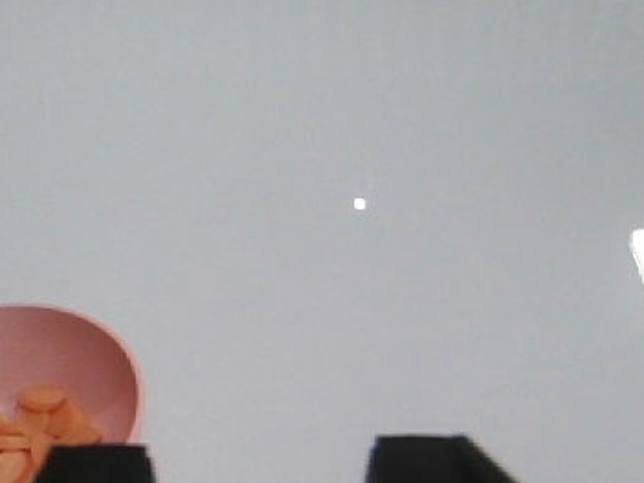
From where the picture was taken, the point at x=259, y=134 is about 64 cm away.
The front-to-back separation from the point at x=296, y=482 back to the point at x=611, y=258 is 13 cm.
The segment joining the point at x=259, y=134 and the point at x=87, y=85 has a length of 16 cm.
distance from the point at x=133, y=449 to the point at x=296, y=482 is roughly 32 cm
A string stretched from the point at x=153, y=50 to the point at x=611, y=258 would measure 40 cm.
